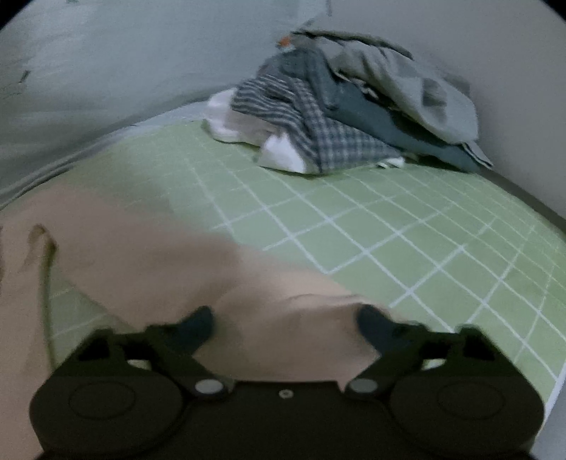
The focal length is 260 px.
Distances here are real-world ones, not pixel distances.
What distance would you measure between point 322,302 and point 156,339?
0.087 metres

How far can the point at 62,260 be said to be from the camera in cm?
19.2

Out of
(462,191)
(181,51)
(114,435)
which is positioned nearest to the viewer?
(114,435)

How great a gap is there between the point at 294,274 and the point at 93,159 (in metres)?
0.502

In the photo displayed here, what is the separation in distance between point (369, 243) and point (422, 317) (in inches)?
2.90

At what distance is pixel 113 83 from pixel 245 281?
20.11 inches

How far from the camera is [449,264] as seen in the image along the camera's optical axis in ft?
0.589

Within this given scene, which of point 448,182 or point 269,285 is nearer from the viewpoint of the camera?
point 269,285

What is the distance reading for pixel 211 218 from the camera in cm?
23.3

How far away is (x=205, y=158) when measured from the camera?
0.347 metres

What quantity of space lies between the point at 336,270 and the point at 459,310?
92 mm

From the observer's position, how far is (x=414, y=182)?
27.9 cm

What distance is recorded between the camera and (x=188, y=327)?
0.103 meters

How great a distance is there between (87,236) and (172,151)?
0.719ft

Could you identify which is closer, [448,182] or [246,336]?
[246,336]

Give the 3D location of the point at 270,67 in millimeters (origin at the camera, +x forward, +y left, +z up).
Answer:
(414, 35, 334)

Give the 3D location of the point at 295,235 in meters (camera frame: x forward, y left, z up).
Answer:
(0.210, -0.005, 0.009)

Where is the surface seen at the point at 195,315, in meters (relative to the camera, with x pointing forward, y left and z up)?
(0.114, 0.043, -0.032)

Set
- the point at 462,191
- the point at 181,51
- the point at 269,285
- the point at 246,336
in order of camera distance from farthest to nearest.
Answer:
1. the point at 181,51
2. the point at 462,191
3. the point at 269,285
4. the point at 246,336

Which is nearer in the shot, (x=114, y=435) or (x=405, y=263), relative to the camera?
(x=114, y=435)

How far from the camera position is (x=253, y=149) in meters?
0.361

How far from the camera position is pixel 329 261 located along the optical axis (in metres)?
0.187

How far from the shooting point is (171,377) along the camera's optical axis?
57mm
